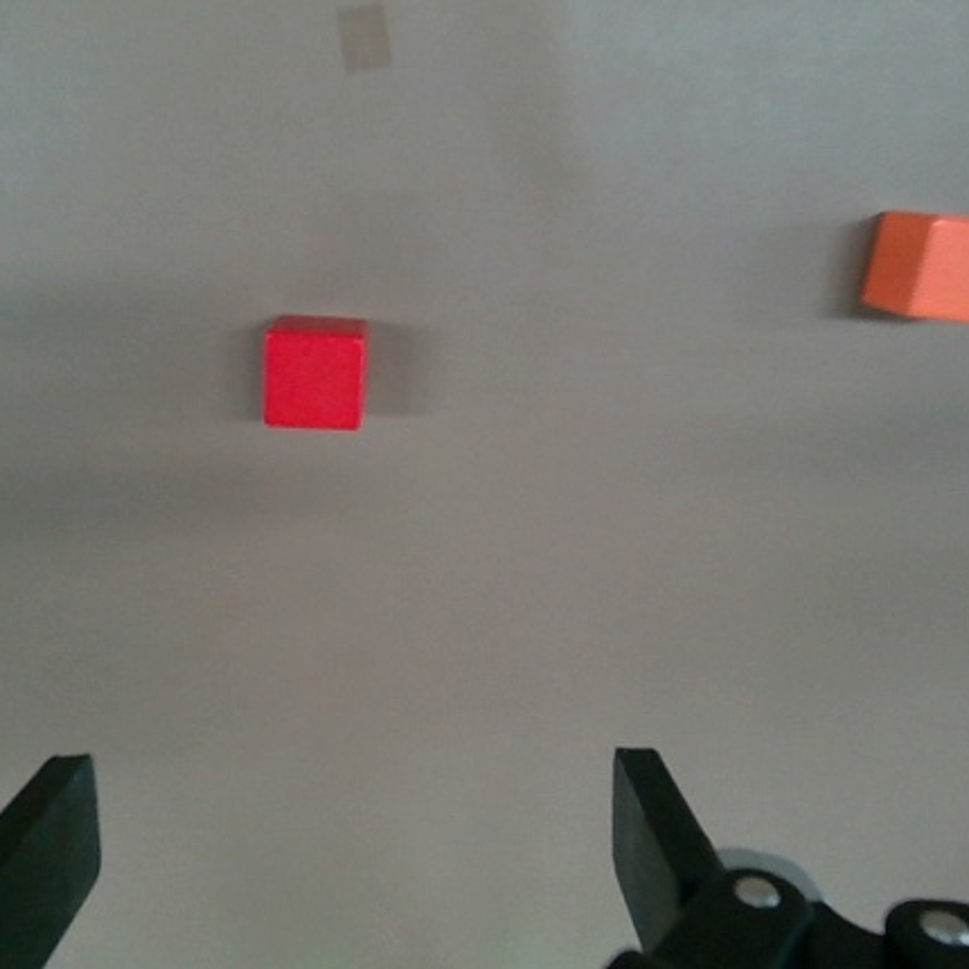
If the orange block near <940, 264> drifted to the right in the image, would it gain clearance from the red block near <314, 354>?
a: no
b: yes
b
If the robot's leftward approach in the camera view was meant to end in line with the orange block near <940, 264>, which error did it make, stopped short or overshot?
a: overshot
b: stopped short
a
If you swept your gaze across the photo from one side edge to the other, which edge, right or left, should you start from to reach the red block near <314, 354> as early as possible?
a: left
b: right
a
